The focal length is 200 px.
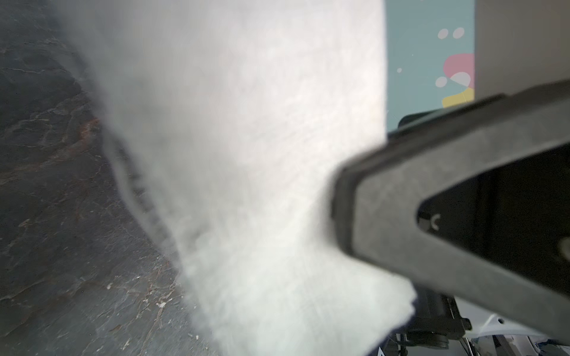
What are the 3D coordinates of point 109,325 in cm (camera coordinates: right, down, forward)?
(-15.0, 12.1, 16.7)

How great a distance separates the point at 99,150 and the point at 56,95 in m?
0.067

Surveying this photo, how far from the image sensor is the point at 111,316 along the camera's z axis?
170 millimetres

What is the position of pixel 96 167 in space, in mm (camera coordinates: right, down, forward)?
(-197, -5, 204)

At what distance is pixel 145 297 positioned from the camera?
189 mm

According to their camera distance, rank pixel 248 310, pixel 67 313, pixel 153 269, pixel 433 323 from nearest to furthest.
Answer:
pixel 248 310 < pixel 67 313 < pixel 153 269 < pixel 433 323

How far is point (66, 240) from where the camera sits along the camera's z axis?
0.560 ft

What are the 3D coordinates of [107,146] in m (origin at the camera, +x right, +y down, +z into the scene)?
(-0.197, -0.027, 0.218)

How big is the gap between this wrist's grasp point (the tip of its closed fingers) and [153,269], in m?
0.177

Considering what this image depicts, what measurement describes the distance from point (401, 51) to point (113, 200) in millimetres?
617

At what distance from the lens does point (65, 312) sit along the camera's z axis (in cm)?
15.6

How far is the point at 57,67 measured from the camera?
217 mm

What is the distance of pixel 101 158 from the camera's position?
0.210 meters

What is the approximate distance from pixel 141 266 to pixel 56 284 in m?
0.055

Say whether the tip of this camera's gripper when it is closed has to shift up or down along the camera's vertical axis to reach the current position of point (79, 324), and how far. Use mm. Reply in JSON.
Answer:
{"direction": "down", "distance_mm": 62}

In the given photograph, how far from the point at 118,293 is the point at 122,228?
0.055 metres

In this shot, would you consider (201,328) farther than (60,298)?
Yes

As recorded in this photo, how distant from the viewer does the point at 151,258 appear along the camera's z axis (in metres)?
0.204

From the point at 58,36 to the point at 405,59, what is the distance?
620 millimetres

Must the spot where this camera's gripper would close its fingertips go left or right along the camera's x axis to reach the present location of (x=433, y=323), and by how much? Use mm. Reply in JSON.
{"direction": "right", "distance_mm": 206}

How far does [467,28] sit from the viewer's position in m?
0.414

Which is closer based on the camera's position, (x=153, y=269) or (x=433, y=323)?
(x=153, y=269)

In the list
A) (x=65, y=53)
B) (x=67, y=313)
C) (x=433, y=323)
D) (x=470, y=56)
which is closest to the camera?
(x=67, y=313)

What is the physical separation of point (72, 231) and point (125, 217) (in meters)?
0.038

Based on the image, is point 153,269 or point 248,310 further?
point 153,269

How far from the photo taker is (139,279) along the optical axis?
0.192 metres

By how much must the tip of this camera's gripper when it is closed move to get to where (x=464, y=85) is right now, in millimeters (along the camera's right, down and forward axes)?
(395, -232, 348)
